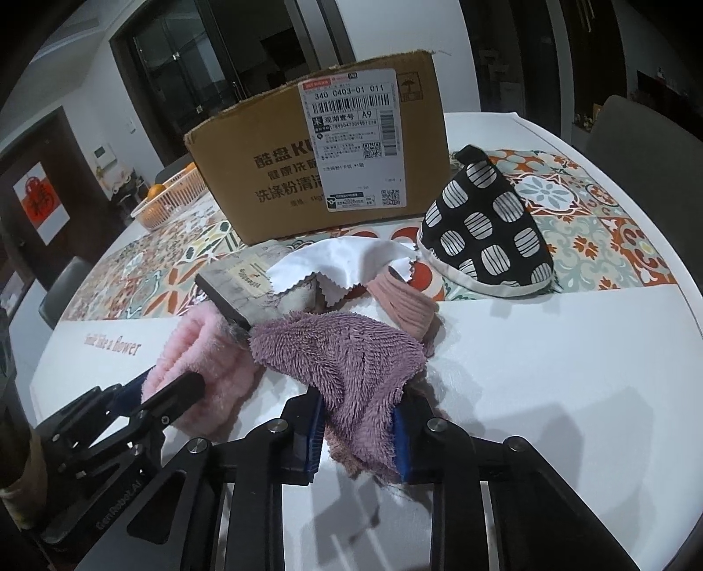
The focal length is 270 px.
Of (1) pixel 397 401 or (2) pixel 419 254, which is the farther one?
(2) pixel 419 254

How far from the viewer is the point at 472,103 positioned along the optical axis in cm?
101.9

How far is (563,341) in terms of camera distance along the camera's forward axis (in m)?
0.129

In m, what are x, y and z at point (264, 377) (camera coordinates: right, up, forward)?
(-0.062, -0.051, 0.172)

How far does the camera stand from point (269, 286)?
167 millimetres

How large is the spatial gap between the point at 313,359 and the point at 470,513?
0.270 feet

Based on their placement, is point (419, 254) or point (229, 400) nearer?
point (229, 400)

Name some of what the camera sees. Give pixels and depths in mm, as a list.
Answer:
- fuzzy purple towel (347, 356): 109 mm
- open cardboard box (317, 163): 206 mm
- ribbed pink cloth (404, 303): 140 mm
- white cloth (343, 264): 181 mm
- black spotted pouch (488, 229): 145 mm

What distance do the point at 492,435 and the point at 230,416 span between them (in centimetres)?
16.0

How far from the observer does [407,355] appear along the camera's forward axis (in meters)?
0.108

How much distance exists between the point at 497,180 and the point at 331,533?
20.8 cm

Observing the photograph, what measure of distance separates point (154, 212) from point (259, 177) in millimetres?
493

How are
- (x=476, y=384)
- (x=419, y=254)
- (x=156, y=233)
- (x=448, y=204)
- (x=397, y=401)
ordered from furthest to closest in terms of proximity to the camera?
(x=156, y=233), (x=419, y=254), (x=448, y=204), (x=476, y=384), (x=397, y=401)

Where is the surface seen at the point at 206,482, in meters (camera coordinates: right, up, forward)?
(-0.040, -0.048, 0.052)

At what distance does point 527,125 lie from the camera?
38.7 centimetres

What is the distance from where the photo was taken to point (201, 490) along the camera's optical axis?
0.157 feet

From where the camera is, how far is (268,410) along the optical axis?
15.5cm

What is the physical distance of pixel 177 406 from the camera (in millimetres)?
111
